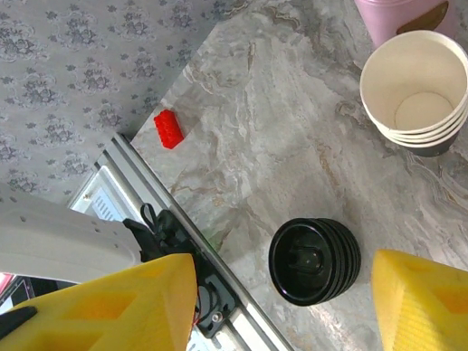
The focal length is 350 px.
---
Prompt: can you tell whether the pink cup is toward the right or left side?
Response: Right

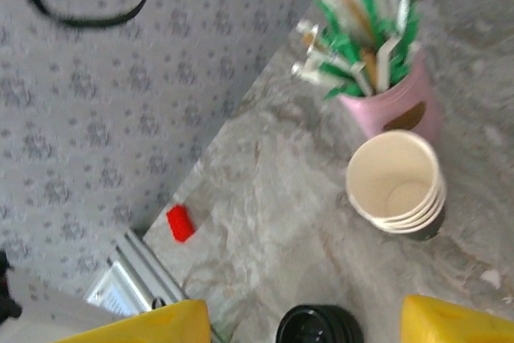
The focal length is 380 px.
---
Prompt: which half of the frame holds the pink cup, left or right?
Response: Right

